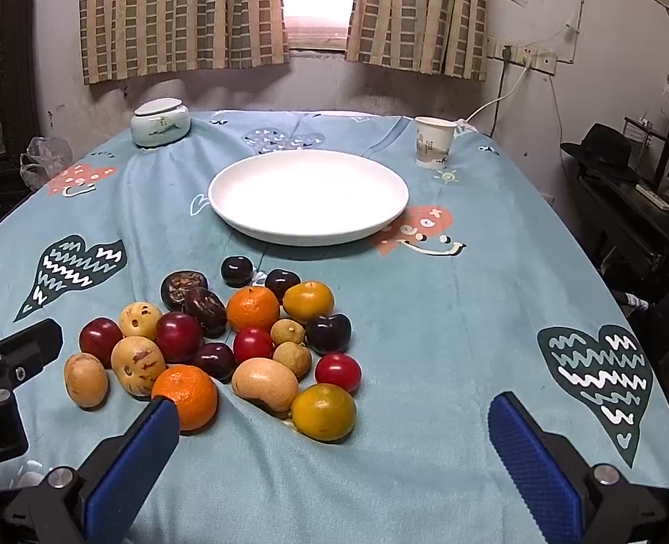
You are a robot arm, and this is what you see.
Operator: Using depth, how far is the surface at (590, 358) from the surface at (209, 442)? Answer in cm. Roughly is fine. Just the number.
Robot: 33
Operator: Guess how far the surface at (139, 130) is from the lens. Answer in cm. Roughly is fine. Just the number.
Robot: 67
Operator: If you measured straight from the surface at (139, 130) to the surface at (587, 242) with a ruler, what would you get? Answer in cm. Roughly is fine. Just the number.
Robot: 174
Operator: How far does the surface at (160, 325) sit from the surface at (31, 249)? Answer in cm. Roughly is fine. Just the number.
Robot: 32
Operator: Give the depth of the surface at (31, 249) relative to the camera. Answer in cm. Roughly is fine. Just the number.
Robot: 39
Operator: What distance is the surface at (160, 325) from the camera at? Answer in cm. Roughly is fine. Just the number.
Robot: 27
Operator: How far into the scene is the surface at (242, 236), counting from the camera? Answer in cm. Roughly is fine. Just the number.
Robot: 42
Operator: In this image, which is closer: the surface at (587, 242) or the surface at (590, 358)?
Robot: surface at (590, 358)
